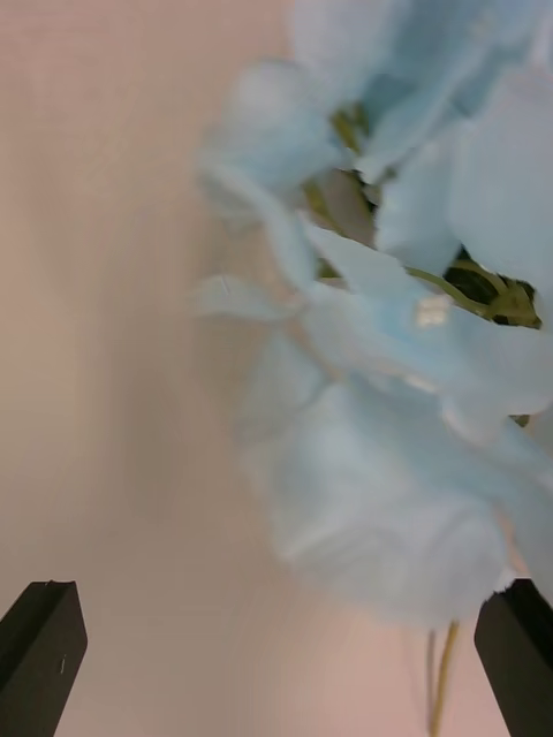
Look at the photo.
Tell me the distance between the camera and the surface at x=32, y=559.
8.3 inches.
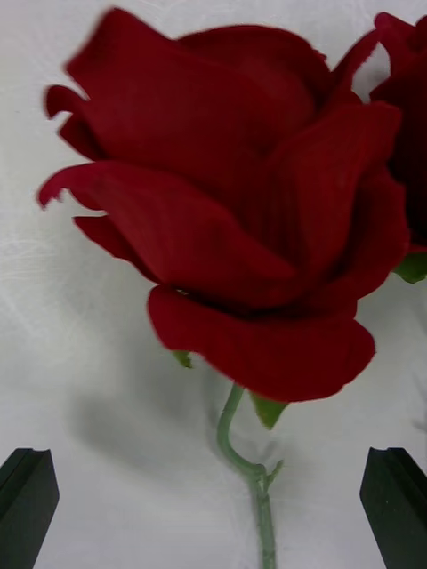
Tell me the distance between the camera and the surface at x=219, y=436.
5.3 inches.
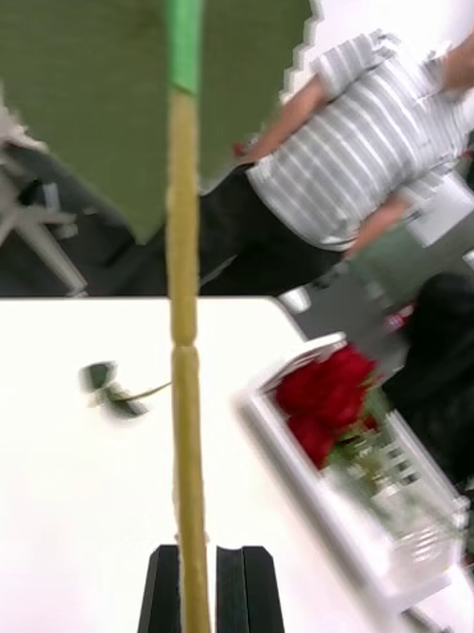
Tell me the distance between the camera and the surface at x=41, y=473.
17.1 inches.
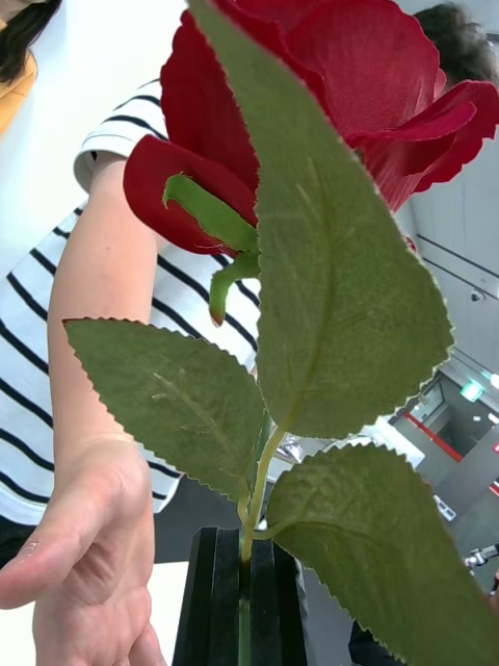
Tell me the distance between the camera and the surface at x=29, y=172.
58.2 inches.
